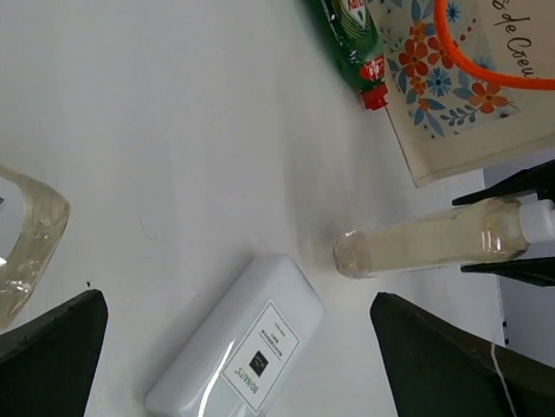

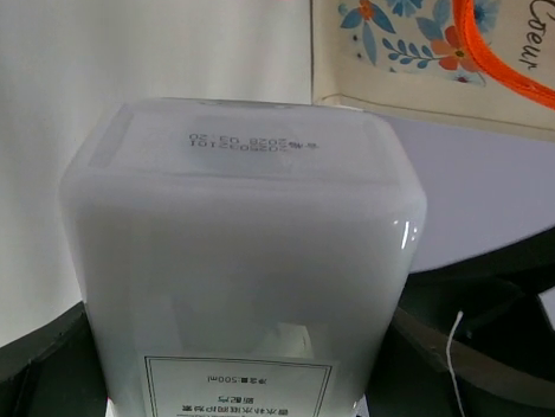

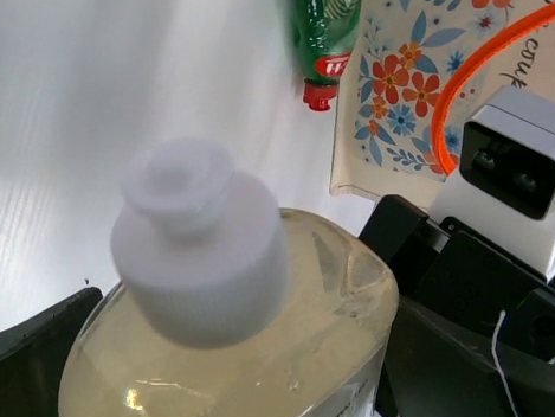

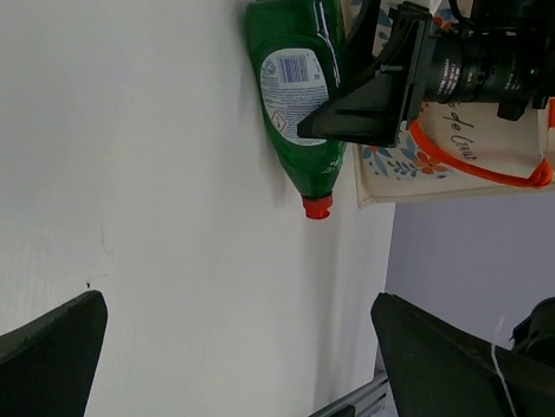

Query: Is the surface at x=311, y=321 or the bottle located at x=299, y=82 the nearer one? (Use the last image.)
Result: Pretty sure it's the bottle located at x=299, y=82.
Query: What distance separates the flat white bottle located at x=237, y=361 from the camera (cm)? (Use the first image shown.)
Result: 33.2cm.
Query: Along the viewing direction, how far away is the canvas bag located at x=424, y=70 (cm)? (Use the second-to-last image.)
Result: It's about 45.3cm away.
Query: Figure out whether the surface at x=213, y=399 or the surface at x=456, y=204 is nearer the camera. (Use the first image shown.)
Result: Pretty sure it's the surface at x=213, y=399.
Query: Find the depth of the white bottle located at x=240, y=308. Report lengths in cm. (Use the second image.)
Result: It's about 9.2cm away.
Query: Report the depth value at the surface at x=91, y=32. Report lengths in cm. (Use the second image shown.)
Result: Looks like 21.0cm.
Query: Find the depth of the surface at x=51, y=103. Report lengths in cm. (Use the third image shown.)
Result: The camera is 24.4cm from the surface at x=51, y=103.
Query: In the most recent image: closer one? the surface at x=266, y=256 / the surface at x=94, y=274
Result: The surface at x=94, y=274 is in front.
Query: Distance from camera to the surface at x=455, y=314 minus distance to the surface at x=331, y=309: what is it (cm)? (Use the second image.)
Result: My estimate is 12.3cm.
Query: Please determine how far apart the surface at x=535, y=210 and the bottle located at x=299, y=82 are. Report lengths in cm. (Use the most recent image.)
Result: Around 62.3cm.
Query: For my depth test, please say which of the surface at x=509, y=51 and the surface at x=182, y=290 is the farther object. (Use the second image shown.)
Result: I think the surface at x=509, y=51.
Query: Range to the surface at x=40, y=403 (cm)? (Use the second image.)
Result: Estimated at 8.0cm.
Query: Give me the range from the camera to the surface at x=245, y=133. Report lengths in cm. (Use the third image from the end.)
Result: 10.0cm from the camera.
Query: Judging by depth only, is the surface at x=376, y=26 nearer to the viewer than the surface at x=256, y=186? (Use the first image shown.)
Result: no
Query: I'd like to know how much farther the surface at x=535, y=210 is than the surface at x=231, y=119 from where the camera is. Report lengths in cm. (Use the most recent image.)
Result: 42.5cm behind.
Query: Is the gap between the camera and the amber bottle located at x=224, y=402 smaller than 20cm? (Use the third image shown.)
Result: yes
